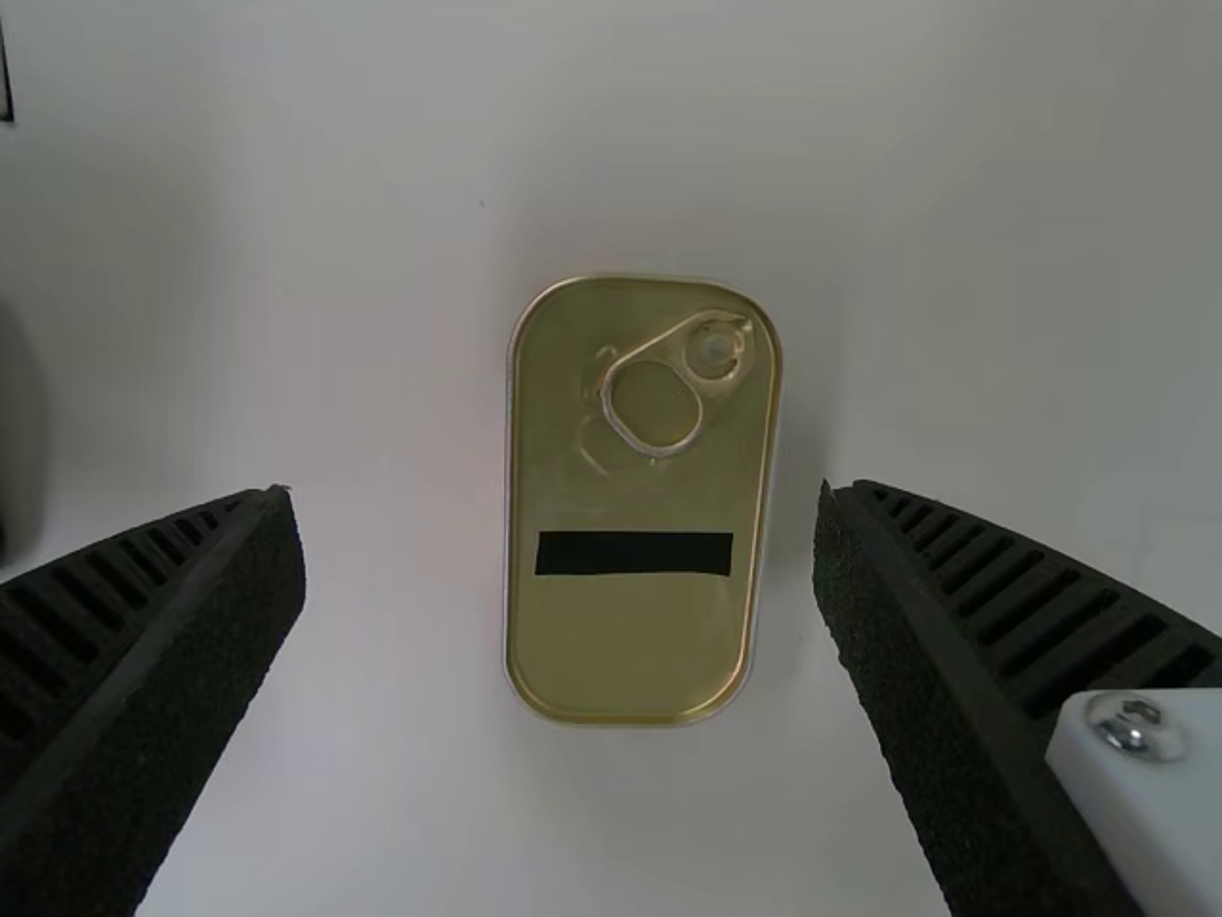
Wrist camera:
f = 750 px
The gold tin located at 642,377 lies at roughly 152 mm from the camera.
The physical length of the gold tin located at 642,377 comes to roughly 98 mm.
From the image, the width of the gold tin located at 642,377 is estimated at 55 mm.
